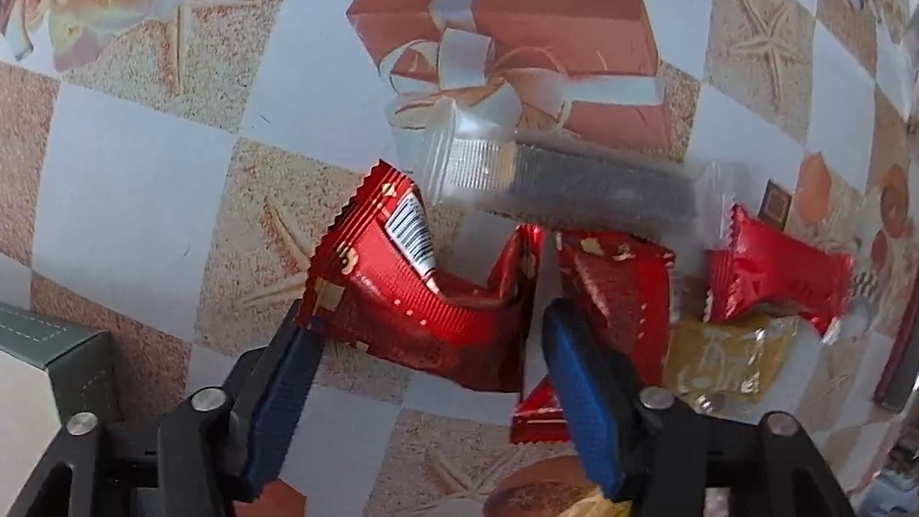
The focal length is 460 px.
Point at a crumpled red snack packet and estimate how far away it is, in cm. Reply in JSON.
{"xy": [419, 288], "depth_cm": 10.1}
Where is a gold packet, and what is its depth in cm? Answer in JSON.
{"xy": [718, 356], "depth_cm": 12.8}
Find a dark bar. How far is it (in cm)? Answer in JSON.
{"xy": [562, 179], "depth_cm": 11.7}
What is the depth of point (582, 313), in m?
0.113
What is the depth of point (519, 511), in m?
0.137
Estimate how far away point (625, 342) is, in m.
0.110
